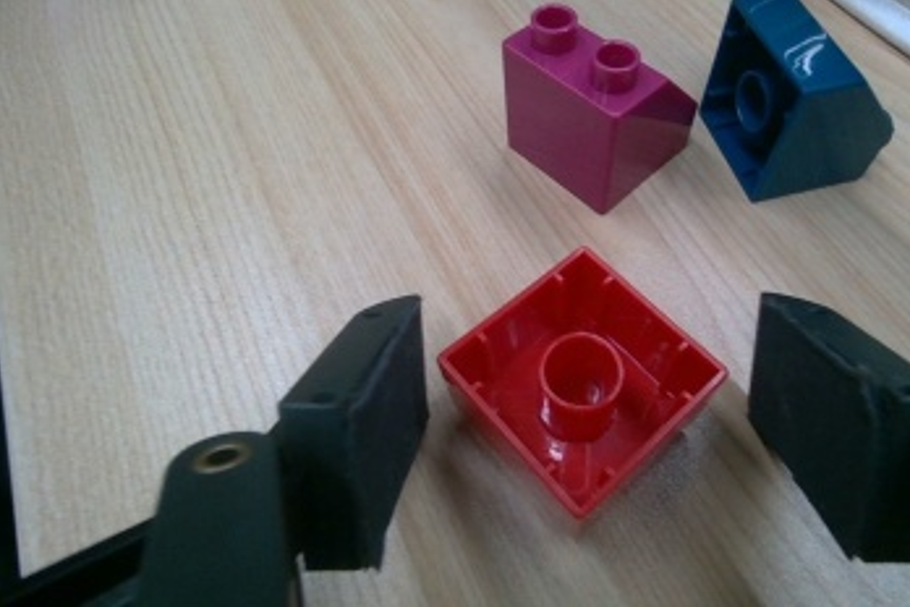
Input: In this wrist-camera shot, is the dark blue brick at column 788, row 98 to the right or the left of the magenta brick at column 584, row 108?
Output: right
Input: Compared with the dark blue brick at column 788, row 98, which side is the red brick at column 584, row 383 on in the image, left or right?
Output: left
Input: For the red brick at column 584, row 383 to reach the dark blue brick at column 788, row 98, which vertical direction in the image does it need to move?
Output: up
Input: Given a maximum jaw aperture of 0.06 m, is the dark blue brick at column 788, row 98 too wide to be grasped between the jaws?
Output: no
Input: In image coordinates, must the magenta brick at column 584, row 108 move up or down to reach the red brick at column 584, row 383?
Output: down
